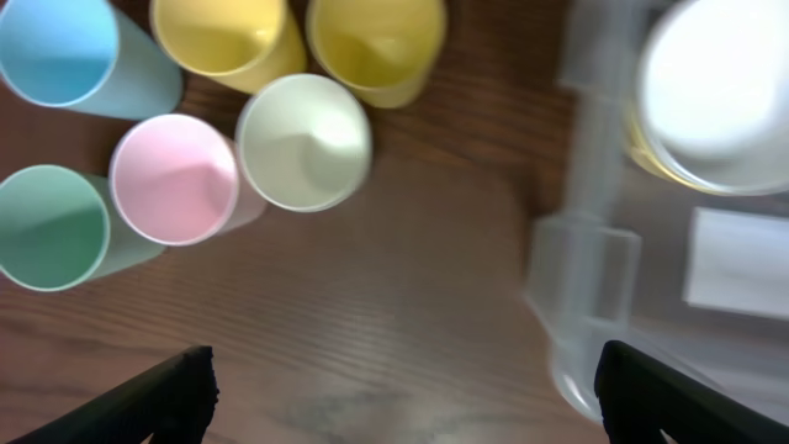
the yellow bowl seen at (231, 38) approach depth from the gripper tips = 23.0 centimetres.
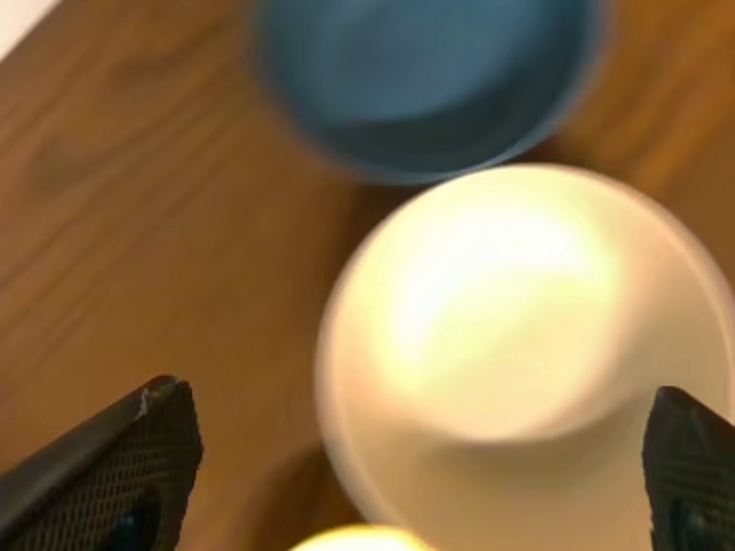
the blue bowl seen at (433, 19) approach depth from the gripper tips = 32.3 centimetres.
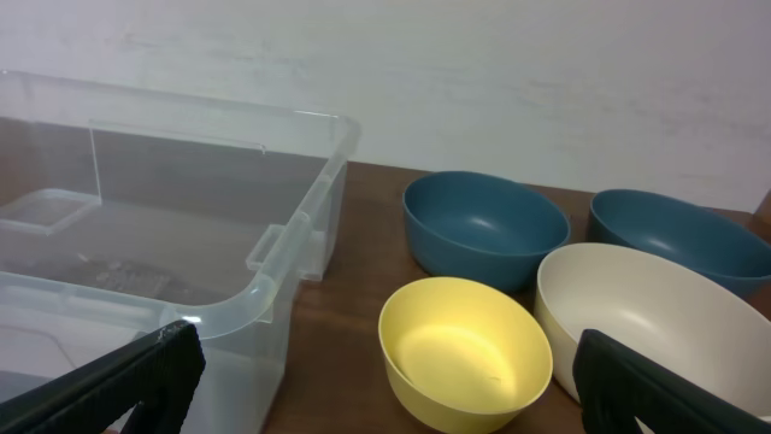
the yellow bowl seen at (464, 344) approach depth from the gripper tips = 17.2 centimetres.
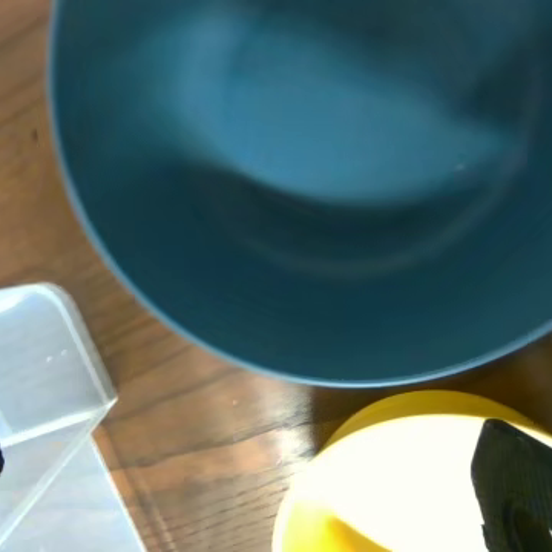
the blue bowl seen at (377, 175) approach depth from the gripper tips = 11.6 centimetres.
